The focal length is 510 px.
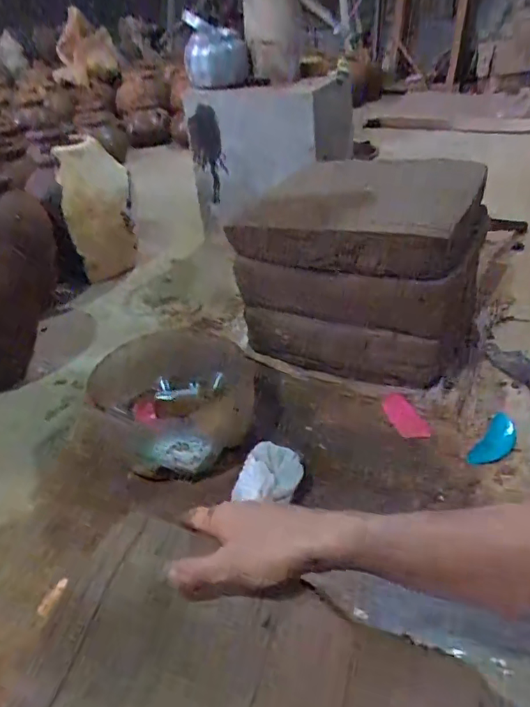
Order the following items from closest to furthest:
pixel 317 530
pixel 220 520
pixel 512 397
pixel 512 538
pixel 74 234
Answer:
pixel 512 538, pixel 317 530, pixel 220 520, pixel 512 397, pixel 74 234

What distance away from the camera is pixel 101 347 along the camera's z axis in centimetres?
121.1

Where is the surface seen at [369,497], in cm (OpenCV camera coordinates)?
(14.9, 20.4, 72.4)

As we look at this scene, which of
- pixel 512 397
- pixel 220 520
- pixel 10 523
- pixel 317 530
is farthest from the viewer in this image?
pixel 512 397

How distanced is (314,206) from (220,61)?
0.777m

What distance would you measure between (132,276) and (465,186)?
0.913 meters

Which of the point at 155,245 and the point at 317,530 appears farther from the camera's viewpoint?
the point at 155,245

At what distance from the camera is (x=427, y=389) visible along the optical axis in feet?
2.766

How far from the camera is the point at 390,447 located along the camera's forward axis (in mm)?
748

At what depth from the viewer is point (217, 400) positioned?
0.863 meters

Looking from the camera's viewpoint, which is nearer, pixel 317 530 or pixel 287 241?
pixel 317 530

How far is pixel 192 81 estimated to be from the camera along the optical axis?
139.8 cm

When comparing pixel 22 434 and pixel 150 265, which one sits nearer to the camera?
pixel 22 434

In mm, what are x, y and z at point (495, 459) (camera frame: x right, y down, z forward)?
(324, 149, 718)

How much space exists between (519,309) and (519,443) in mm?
373

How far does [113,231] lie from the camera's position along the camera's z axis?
1362mm

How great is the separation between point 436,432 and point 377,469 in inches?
4.12

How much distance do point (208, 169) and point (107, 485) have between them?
3.227 ft

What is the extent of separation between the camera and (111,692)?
0.413 m

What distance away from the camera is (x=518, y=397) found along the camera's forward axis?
0.826 metres

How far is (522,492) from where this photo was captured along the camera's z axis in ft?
2.229

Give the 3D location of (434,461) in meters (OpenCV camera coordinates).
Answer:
(0.239, 0.152, 0.722)

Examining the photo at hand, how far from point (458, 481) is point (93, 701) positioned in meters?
0.508
